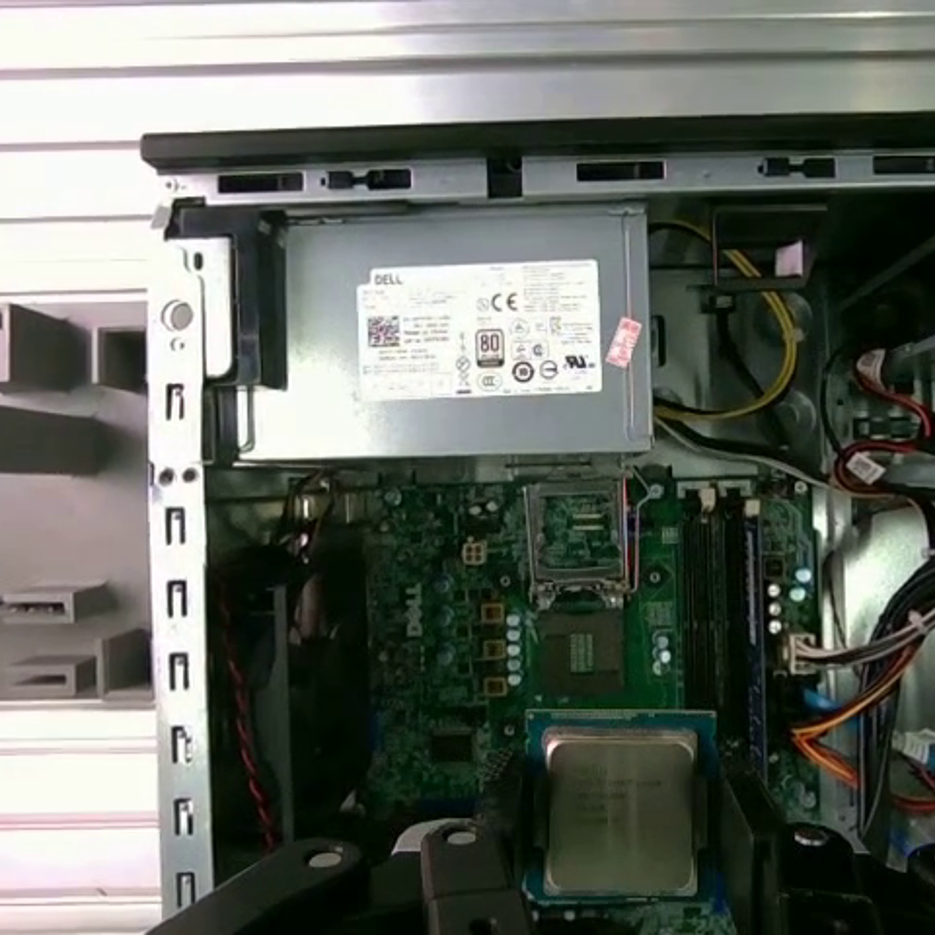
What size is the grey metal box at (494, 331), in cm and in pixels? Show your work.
Real size: about 11.5 cm
Edge pixels: (288, 337), (646, 327)
Size in pixels = sqrt((646 - 288)^2 + (337 - 327)^2) = 358 px
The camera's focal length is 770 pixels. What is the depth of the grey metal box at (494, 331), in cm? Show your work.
Depth = focal length * real size / size in pixels = 770 * 11.5 / 358 = 24.7 cm
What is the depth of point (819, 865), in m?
0.10
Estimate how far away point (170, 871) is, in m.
0.23
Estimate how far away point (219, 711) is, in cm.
23.7
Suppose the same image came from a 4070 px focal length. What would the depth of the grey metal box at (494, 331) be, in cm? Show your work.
Depth = focal length * real size / size in pixels = 4070 * 11.5 / 358 = 130.7 cm
